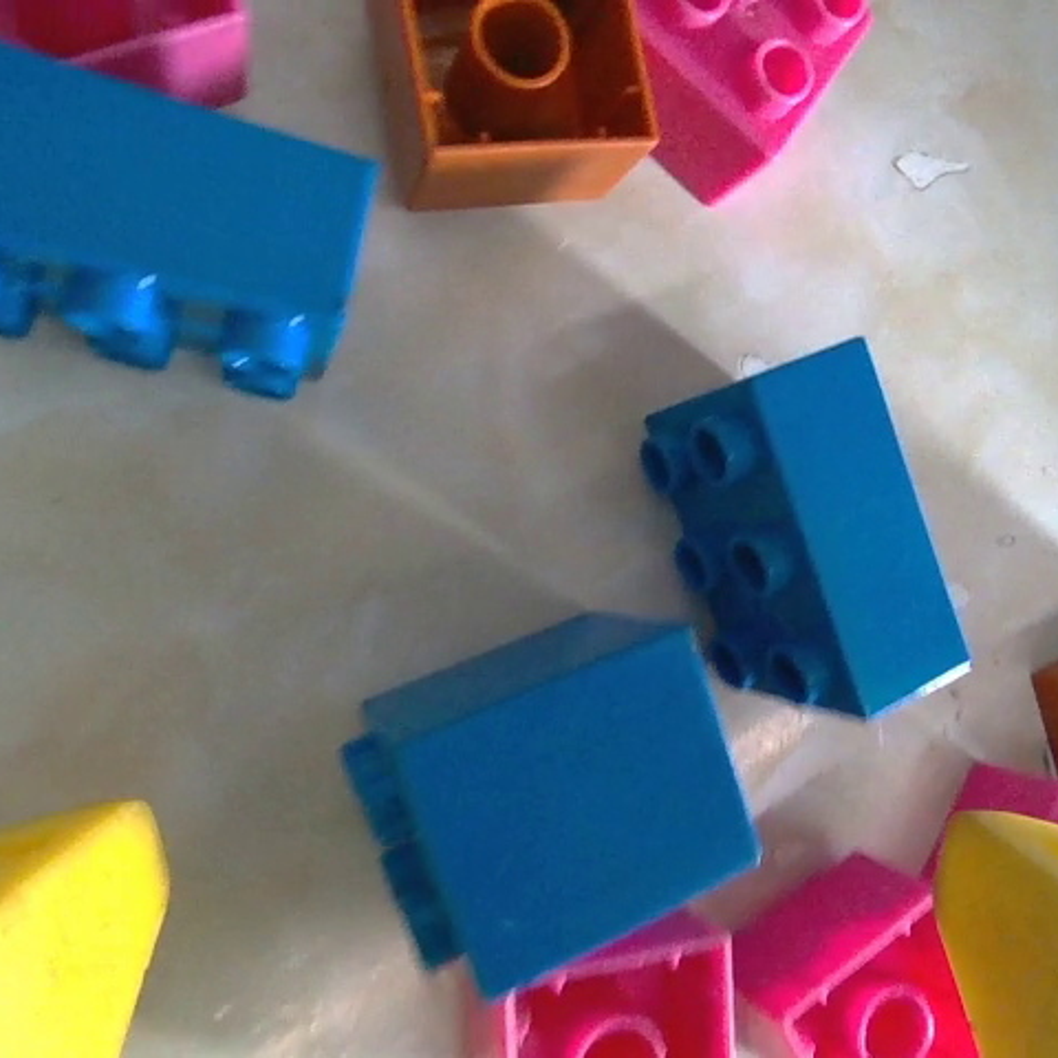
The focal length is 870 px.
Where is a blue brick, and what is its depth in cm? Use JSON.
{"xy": [805, 549], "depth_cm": 11.1}
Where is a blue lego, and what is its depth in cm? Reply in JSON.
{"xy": [36, 186], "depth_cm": 8.4}
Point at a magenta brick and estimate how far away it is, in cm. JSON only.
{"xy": [990, 787], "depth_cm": 15.1}
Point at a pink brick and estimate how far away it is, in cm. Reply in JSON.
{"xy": [845, 975], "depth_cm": 12.0}
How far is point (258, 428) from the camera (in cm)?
12.0
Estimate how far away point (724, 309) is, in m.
0.144
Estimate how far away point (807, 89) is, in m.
0.122
